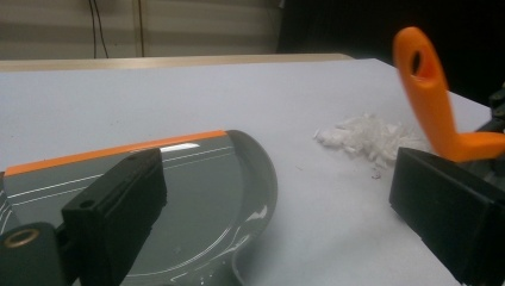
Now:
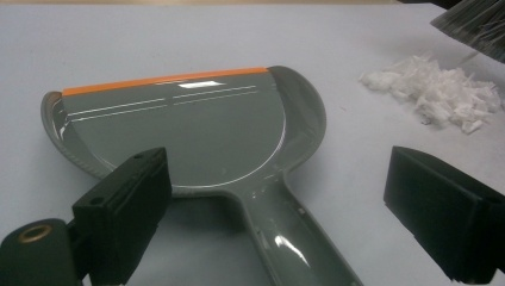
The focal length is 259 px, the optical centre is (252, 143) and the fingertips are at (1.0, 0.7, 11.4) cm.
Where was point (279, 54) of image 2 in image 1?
[237, 115]
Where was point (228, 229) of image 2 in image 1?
out of view
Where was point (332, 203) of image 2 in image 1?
[288, 274]
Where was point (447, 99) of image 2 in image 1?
[393, 152]
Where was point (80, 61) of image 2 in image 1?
[31, 133]
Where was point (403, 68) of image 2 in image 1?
[354, 124]
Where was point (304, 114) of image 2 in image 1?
[262, 176]
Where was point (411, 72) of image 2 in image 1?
[360, 128]
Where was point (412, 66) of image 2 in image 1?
[362, 122]
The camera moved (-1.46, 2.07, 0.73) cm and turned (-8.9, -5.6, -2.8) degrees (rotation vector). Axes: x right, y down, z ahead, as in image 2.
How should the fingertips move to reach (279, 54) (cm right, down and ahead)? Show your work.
Match in image 1: (237, 115)
Lens distortion: small
Corrected for the turn = (237, 115) rotated by (8.9, 5.6, 2.8) degrees = (265, 73)
Shift in y = 73 − 54 = 19 px
Pixels from centre = 73 − 143 = -70 px
Depth = (focal length × move down − pixels from centre × move ahead) / shift = (259 × 2.07 − (-70) × 0.73) / 19 = (536.13 − (-51.1)) / 19 = 587.23 / 19 = 30.9 cm
Right of the camera = (x − centre x) × depth / focal length = (279 − 252) × 30.9 / 259 = 3.2 cm
Down from the camera = (y − centre y) × depth / focal length = (54 − 143) × 30.9 / 259 = -10.6 cm
From the fingertips = (right, down, depth) − fingertips = (3.2, -10.6, 30.9) − (1.0, 0.7, 11.4) = (2.2, -11.3, 19.5) cm
Between the fingers? no
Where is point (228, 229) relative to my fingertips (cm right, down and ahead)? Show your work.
Match in image 1: out of view, so can't triangulate
Depth ≈ 14.2 cm
Right of the camera = (x − centre x) × depth / focal length = (228 − 252) × 14.2 / 259 = -1.3 cm
Down from the camera = (y − centre y) × depth / focal length = (229 − 143) × 14.2 / 259 = 4.7 cm
From the fingertips = (right, down, depth) − fingertips = (-1.3, 4.7, 14.2) − (1.0, 0.7, 11.4) = (-2.3, 4.0, 2.8) cm
Between the fingers? no
